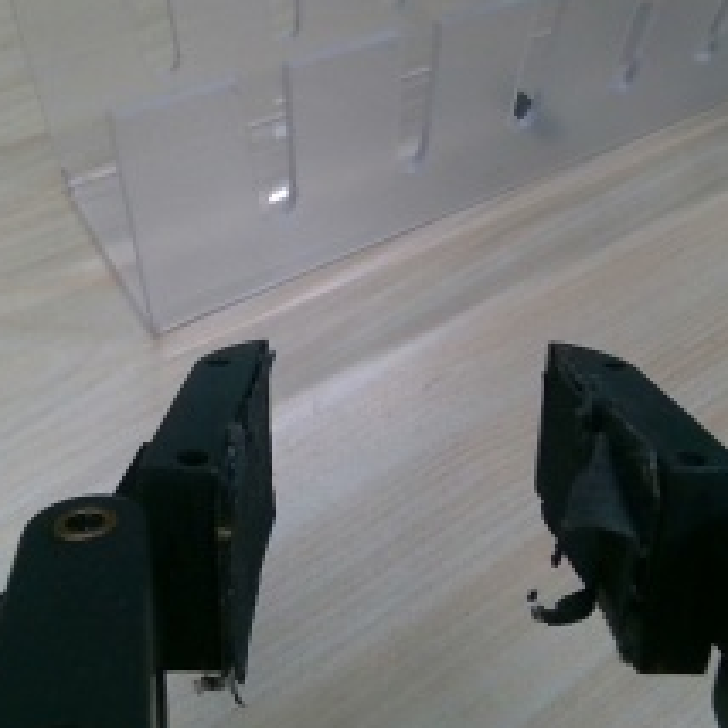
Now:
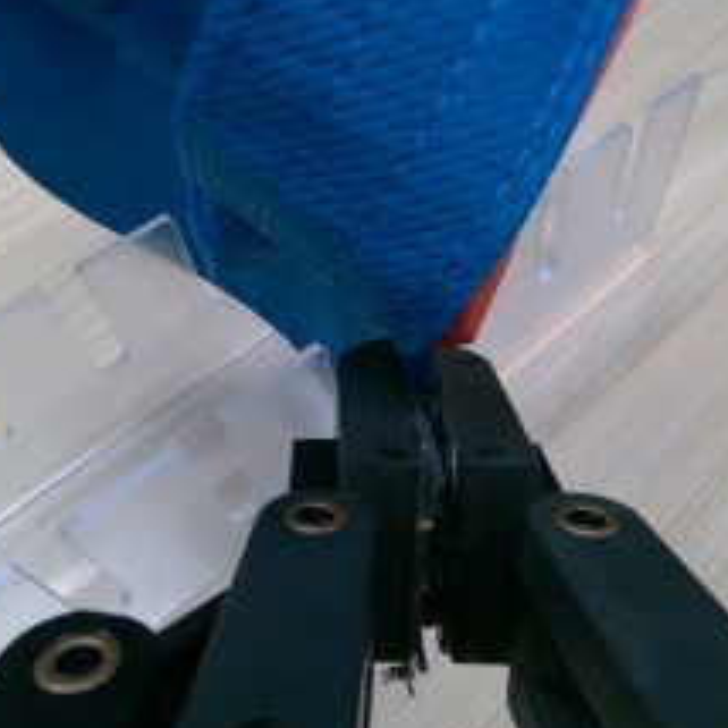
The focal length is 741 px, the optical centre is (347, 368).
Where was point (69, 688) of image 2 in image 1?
on the gripper
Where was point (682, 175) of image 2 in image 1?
out of view
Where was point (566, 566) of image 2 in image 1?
on the gripper
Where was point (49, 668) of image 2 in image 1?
on the gripper
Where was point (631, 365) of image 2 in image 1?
out of view
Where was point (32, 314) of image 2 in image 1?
out of view
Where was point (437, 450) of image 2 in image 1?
on the gripper
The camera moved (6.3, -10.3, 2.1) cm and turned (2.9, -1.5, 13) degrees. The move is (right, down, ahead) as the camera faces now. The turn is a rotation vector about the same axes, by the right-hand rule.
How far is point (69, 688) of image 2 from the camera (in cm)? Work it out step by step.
Same point in image 1: it moves with the camera, so can't triangulate
Depth by eye ≈ 5.5 cm
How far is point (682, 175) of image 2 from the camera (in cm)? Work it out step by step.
Same point in image 1: out of view, so can't triangulate
Depth by eye ≈ 29.6 cm
